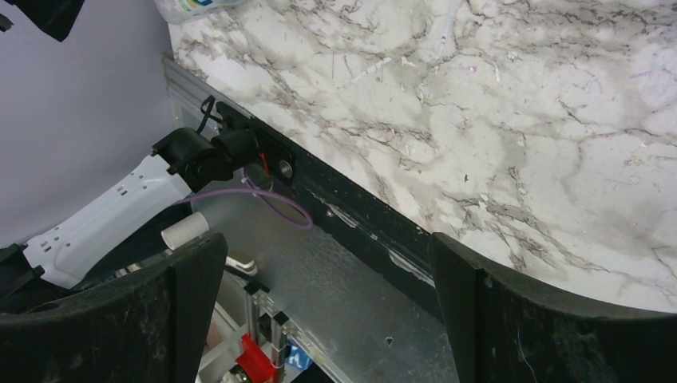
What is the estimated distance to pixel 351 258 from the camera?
0.55 metres

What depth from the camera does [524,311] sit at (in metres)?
0.07

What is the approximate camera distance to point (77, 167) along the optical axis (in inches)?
26.61

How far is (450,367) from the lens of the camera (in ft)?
1.65

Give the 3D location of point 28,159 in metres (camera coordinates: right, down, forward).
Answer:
(-0.555, -0.060, 0.606)

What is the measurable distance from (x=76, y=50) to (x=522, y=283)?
0.74m

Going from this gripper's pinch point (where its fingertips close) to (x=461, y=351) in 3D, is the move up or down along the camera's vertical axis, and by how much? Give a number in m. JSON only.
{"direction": "down", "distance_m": 0.033}

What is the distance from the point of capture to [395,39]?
335 millimetres

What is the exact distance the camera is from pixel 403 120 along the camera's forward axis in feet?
1.22

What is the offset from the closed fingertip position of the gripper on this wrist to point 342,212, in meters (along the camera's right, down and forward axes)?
(0.009, 0.009, 0.364)

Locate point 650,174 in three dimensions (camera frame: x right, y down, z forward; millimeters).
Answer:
(224, -14, 247)

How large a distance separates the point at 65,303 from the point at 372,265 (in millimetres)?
463

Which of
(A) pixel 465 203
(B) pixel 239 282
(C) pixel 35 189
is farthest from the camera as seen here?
(B) pixel 239 282

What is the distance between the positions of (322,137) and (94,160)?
0.52 m

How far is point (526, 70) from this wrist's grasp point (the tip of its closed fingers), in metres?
0.23

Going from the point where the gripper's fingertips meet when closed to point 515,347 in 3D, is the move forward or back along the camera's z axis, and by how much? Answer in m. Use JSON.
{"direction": "back", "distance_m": 0.070}

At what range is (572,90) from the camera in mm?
257

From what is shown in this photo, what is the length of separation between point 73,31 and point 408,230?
0.62 m

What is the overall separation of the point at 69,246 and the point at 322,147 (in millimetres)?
338

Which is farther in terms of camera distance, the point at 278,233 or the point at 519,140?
the point at 278,233

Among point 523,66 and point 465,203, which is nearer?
point 523,66

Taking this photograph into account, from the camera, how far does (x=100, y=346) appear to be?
0.07 meters

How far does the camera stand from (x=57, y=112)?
23.79 inches

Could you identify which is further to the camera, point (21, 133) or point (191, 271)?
point (21, 133)

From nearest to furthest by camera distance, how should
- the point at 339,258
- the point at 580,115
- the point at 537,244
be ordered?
the point at 580,115
the point at 537,244
the point at 339,258

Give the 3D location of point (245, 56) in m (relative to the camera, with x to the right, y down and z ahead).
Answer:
(-0.141, -0.202, 0.506)

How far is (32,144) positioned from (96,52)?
0.20 m
